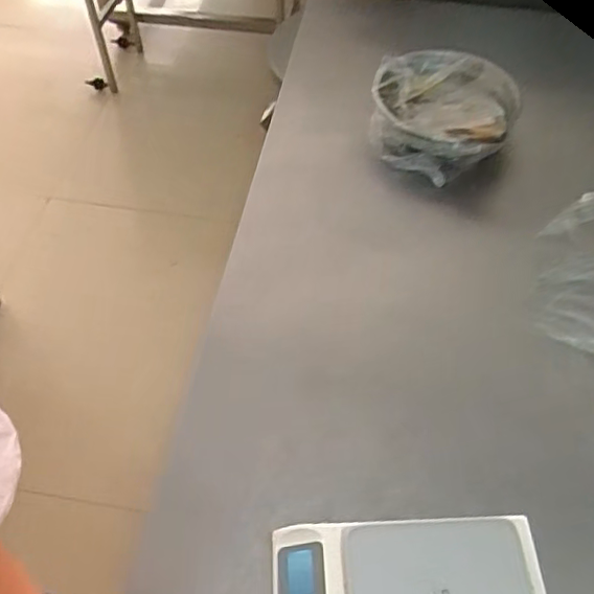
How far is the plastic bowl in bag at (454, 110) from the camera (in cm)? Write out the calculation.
Opposite edges: (371, 117), (517, 117)
True span ≈ 16.8 cm
Span in the image = 517 - 371 = 146 px
Focal length ≈ 630 px
Distance from the camera = focal length * true span / span in the image = 630 * 16.8 / 146 = 72.5 cm
